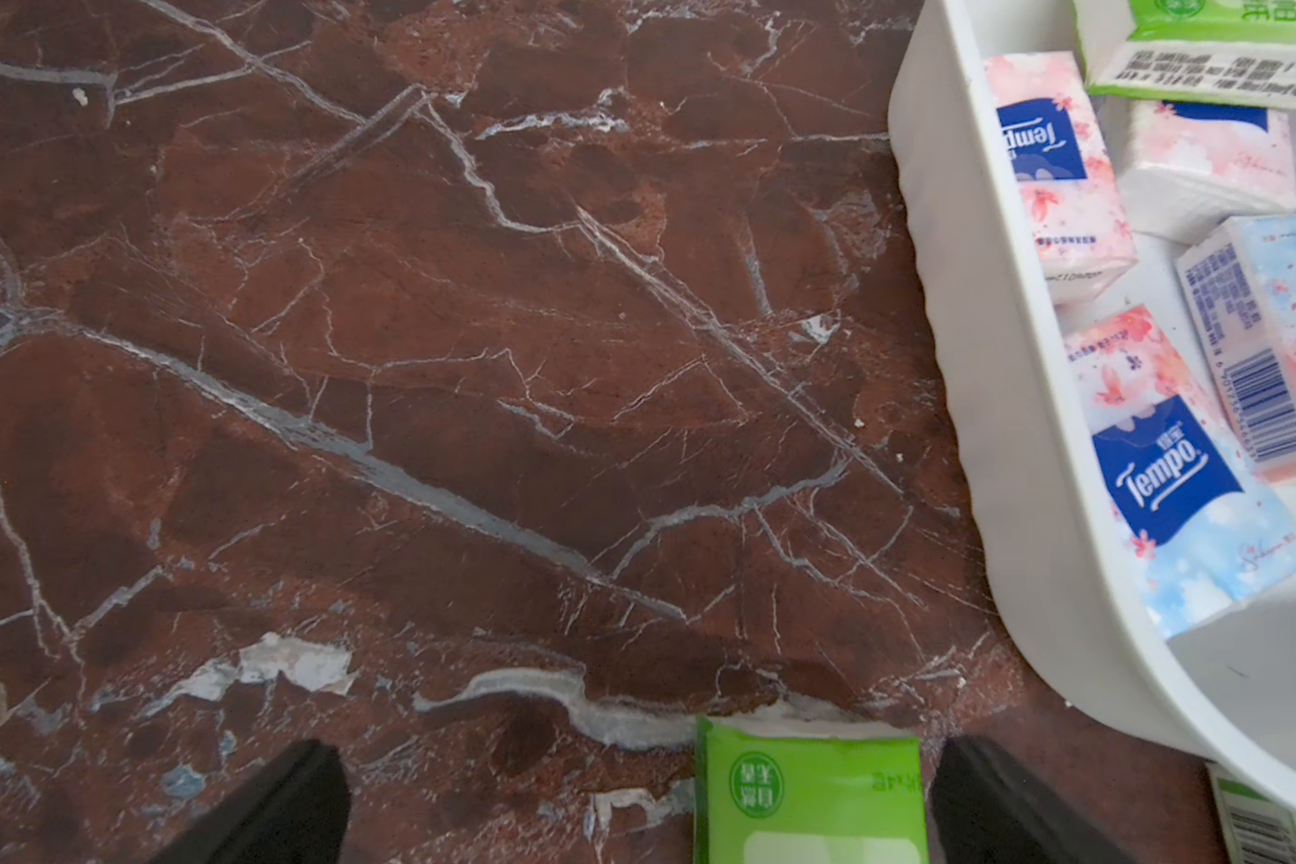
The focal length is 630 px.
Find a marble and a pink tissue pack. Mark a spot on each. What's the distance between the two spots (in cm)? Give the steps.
Marble: pixel (341, 344), depth ≈ 20.2 cm
Pink tissue pack: pixel (1052, 135), depth ≈ 19.4 cm
Offset across the image ≈ 23.3 cm
Depth offset = 20.2 − 19.4 = 0.8 cm
Distance = √(offset across the image² + depth offset²) = √(23.3² + 0.8²) = 23.3 cm
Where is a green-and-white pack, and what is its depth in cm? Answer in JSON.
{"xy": [1231, 5], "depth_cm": 17.5}
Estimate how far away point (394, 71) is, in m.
0.237
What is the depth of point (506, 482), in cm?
19.0
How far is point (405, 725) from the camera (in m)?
0.168
